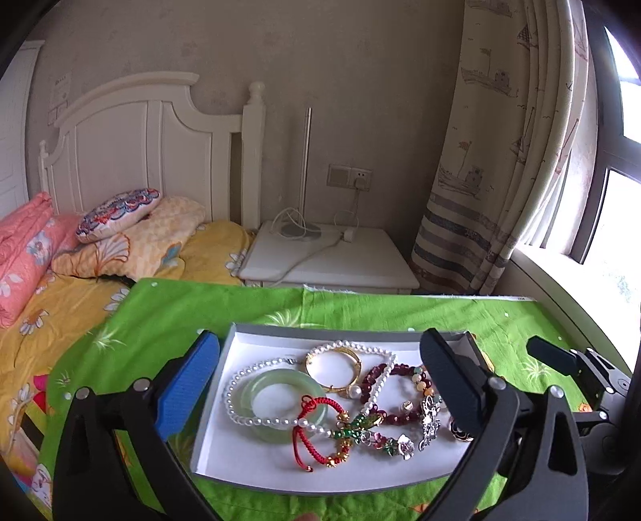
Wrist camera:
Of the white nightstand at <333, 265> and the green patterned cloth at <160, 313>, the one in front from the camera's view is the green patterned cloth.
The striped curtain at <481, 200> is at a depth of 63 centimeters.
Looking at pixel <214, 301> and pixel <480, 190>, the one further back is pixel <480, 190>.
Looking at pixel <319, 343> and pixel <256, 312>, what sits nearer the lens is pixel <319, 343>.
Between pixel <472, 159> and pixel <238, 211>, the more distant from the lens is pixel <238, 211>.
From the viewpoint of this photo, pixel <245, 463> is 15 centimeters away.
